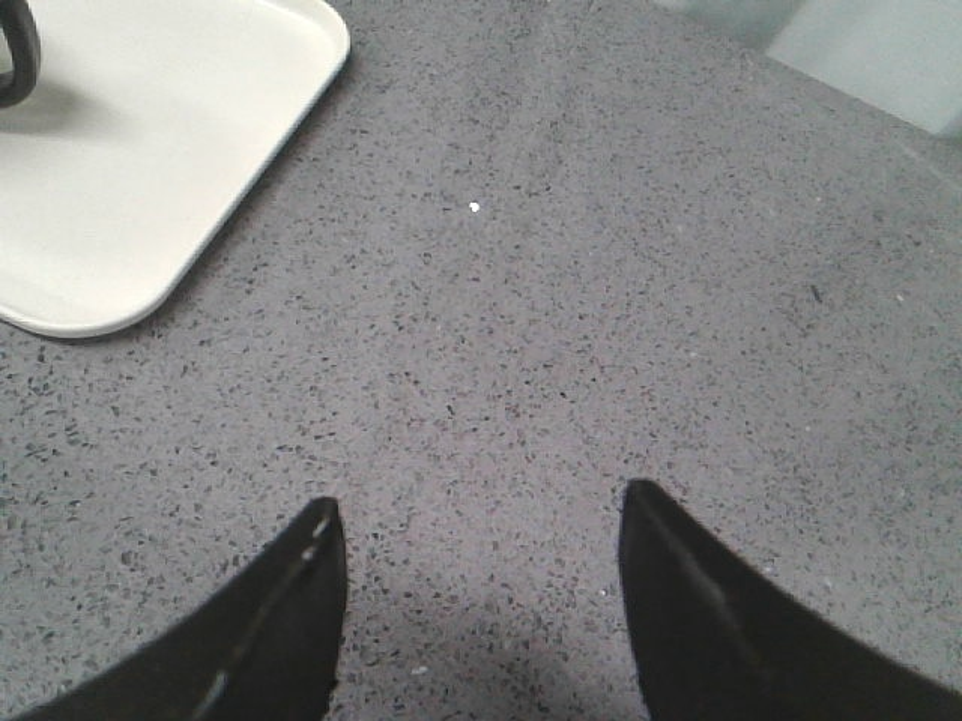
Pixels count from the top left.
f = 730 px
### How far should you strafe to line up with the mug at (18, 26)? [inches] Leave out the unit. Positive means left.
6.4

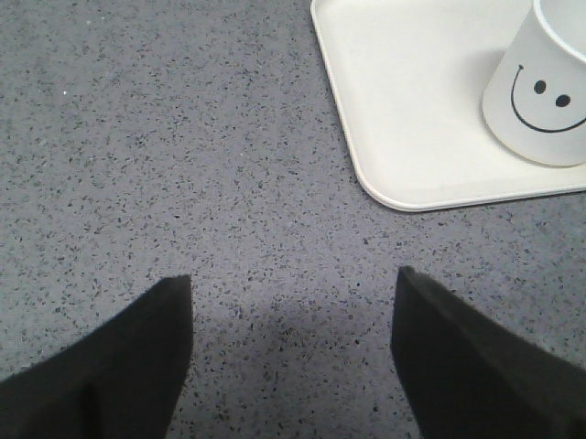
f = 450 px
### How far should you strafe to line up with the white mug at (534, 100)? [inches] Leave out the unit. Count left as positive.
-5.8

